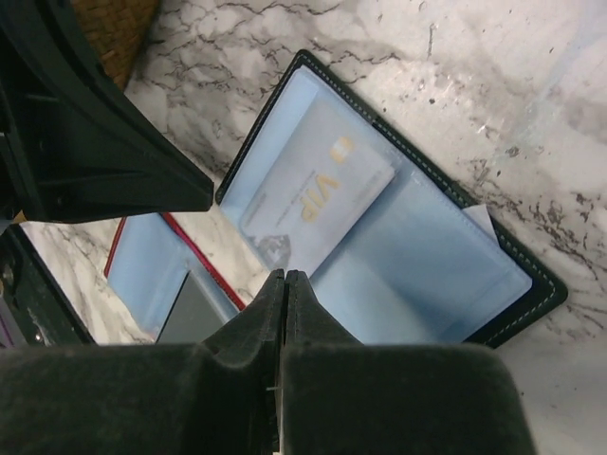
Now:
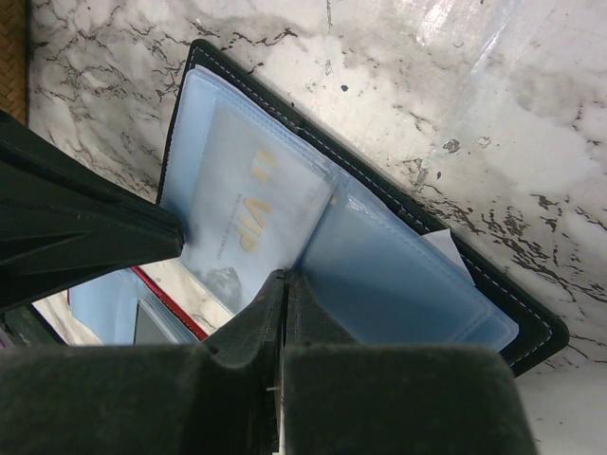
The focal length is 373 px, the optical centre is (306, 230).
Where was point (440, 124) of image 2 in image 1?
[505, 134]
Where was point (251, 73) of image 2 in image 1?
[353, 83]
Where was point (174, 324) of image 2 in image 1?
[221, 297]
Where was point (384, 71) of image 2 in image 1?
[467, 92]
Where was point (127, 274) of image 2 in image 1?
[181, 246]
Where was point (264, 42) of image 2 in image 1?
[370, 60]
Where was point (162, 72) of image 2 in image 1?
[270, 74]
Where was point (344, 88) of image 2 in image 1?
[432, 101]
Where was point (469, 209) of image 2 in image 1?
[520, 202]
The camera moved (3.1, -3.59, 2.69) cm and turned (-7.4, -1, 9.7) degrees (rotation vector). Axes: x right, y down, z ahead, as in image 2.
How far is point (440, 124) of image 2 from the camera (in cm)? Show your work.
In image 1: (505, 134)
Lens distortion: small
Corrected for the turn = (505, 134) rotated by (7.4, 1, -9.7) degrees = (499, 44)
Disparity in y = 44 - 124 = -80 px
Pixels from centre = 44 - 230 = -186 px
Depth = (focal length × move down - pixels from centre × move ahead) / disparity = (373 × (-3.59) - (-186) × 2.69) / (-80) = (-1339.07 - (-500.34)) / (-80) = -838.73 / (-80) = 10.5 cm
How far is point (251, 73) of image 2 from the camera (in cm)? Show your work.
In image 1: (353, 83)
Lens distortion: small
Corrected for the turn = (353, 83) rotated by (7.4, 1, -9.7) degrees = (331, 17)
Disparity in x = 331 - 251 = 80 px
Pixels from centre = 331 - 306 = 25 px
Depth = (focal length × move right - pixels from centre × move ahead) / disparity = (373 × 3.1 - 25 × 2.69) / 80 = (1156.3 - 67.25) / 80 = 1089.05 / 80 = 13.6 cm
